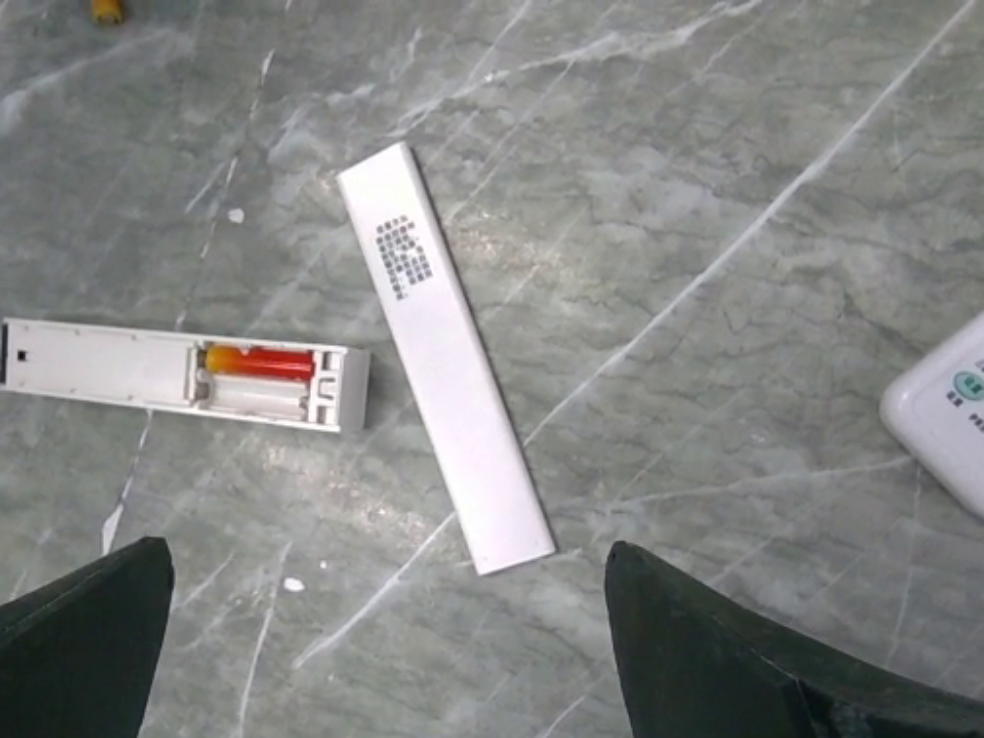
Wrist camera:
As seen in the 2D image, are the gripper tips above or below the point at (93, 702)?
above

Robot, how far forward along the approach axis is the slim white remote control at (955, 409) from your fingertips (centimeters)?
6.2 centimeters

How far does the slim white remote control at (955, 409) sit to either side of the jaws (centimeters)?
right: 15.1 centimeters

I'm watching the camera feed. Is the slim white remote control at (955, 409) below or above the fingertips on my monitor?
above

